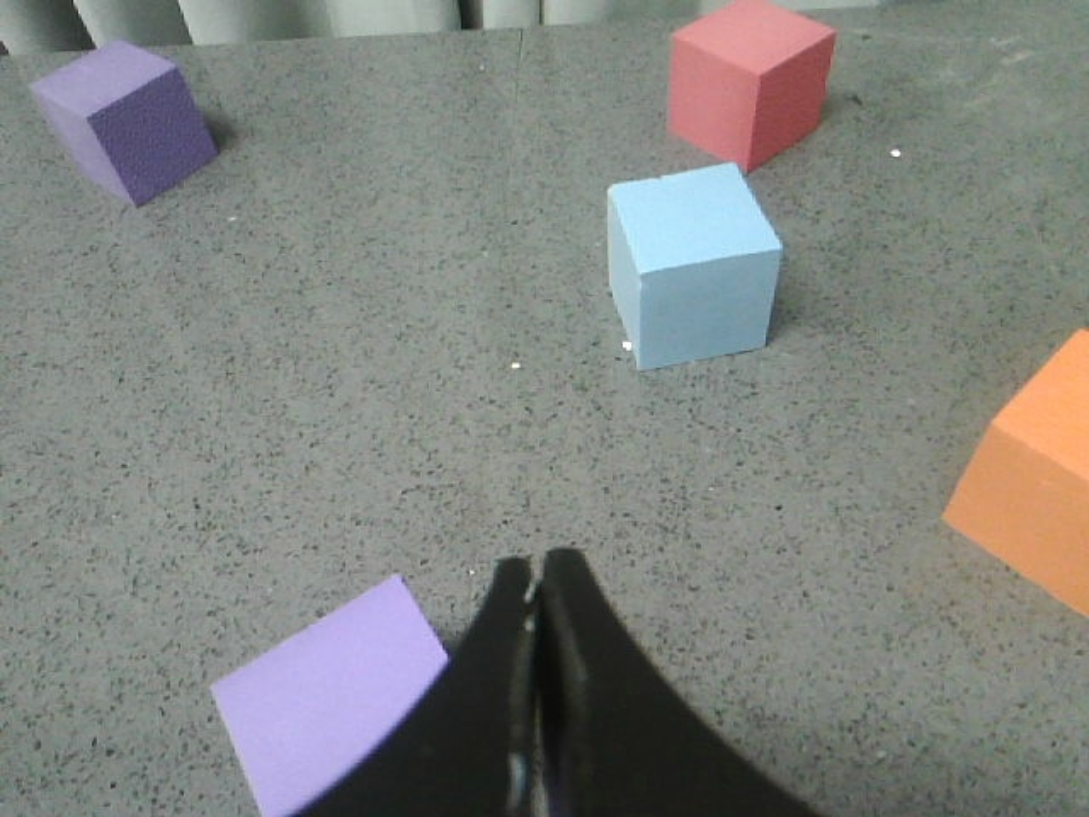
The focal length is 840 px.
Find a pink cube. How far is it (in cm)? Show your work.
Pixel: (751, 63)
Endpoints: (670, 71), (824, 97)
Span in pixels = √((824 − 670)² + (97 − 71)²) = 156 px
Actual span ≈ 8.6 cm
Depth = focal length × actual span / span in pixels = 840 × 8.6 / 156 = 46.3 cm
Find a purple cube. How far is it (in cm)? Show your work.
Pixel: (126, 118)
Endpoints: (72, 152), (186, 87)
Span in pixels = √((186 − 72)² + (152 − 87)²) = 131 px
Actual span ≈ 7.6 cm
Depth = focal length × actual span / span in pixels = 840 × 7.6 / 131 = 48.7 cm
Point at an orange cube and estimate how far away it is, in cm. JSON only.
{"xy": [1018, 501], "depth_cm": 28.7}
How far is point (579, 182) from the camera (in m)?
0.472
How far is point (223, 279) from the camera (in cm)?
44.2
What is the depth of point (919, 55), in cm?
52.5
